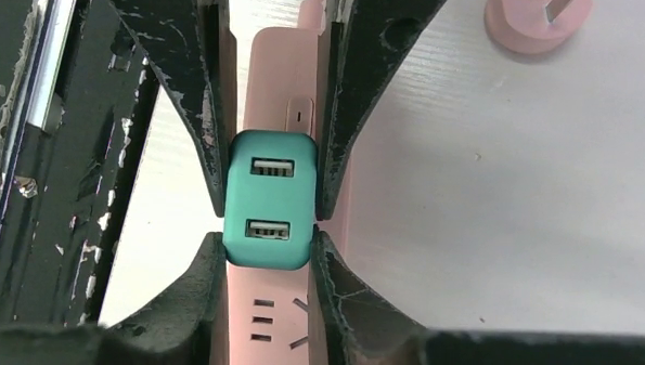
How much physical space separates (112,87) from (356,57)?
167 mm

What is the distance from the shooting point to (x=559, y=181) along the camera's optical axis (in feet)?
0.676

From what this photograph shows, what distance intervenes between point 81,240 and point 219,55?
0.535 ft

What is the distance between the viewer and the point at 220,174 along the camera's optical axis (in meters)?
0.135

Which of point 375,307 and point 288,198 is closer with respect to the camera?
point 375,307

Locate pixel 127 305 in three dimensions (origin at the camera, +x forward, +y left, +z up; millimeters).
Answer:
(224, 97, -62)

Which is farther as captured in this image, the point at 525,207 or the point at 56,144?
the point at 56,144

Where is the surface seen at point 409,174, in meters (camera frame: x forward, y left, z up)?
(0.212, -0.038, 0.003)

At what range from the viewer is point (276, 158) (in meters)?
0.135

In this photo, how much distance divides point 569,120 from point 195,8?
0.172 m

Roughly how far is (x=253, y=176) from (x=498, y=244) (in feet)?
0.406

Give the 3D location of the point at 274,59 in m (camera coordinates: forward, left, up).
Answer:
(0.183, 0.019, 0.048)

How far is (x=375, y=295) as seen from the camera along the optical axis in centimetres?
9.3

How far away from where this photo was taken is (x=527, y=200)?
0.680 feet

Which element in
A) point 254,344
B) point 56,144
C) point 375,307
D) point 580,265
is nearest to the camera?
point 375,307

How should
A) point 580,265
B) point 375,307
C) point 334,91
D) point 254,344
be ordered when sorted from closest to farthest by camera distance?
point 375,307, point 334,91, point 254,344, point 580,265

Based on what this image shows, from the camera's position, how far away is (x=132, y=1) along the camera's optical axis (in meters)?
0.087

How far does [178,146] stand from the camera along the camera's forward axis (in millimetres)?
223

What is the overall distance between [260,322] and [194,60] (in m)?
0.106

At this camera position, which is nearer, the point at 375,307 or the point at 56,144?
the point at 375,307

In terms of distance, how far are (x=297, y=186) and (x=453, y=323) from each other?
0.115 meters

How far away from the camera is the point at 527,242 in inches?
8.14

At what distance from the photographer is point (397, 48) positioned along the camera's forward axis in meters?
0.104
